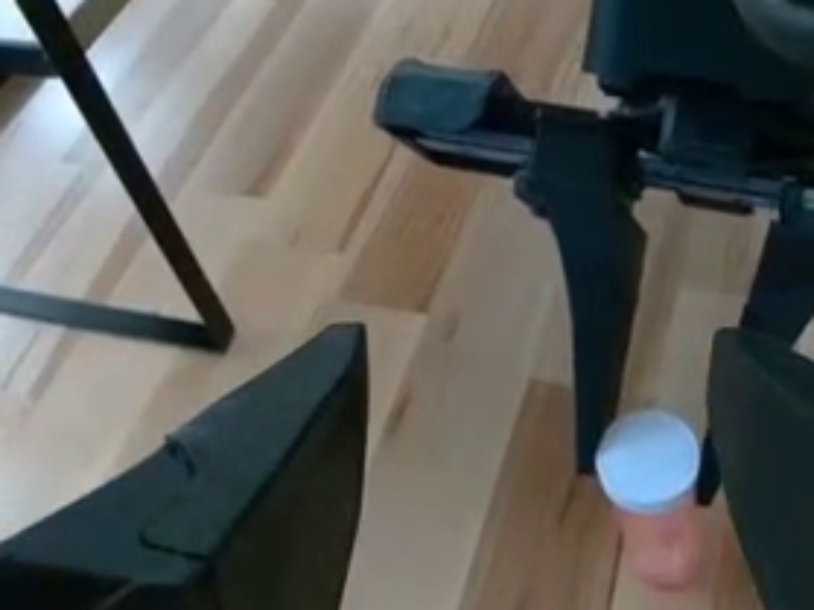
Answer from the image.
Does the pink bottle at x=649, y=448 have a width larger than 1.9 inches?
Nope
